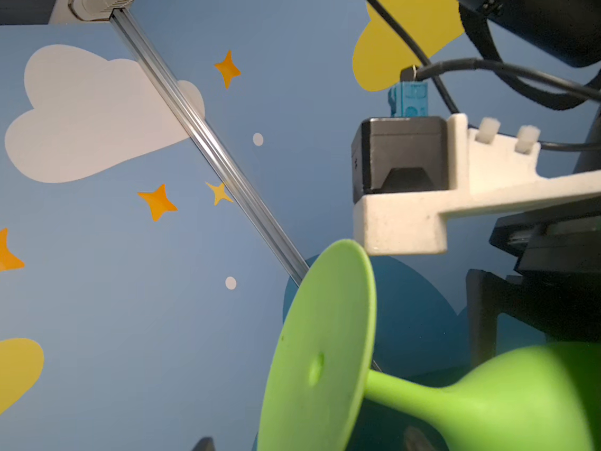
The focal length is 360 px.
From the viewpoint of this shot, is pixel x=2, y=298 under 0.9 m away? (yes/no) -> Yes.
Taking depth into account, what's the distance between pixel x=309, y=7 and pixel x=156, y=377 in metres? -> 0.584 m.
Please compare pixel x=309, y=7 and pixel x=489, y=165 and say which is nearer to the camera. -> Pixel x=489, y=165.
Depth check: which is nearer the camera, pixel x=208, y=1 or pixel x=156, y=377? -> Pixel x=156, y=377.
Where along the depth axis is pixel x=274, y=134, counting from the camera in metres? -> 0.714 m.
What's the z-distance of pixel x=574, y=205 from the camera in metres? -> 0.134 m.
